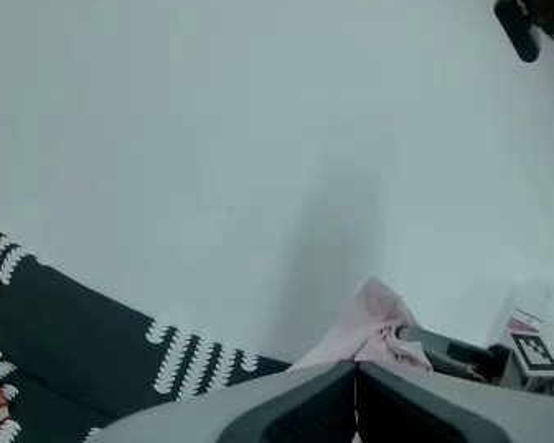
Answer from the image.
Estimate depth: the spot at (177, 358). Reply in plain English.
Looks like 62.8 centimetres.
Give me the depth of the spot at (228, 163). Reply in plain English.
Approximately 65.3 centimetres.
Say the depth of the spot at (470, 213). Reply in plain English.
Maybe 73.4 centimetres.
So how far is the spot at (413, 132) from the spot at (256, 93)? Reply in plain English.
~47.9 centimetres
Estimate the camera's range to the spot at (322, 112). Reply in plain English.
Around 65.6 centimetres.
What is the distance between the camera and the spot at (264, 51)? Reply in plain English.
Somewhere near 62.1 centimetres.
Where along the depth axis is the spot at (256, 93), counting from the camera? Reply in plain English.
It's roughly 63.5 centimetres from the lens.
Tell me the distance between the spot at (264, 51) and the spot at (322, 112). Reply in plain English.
The distance is about 22.8 centimetres.
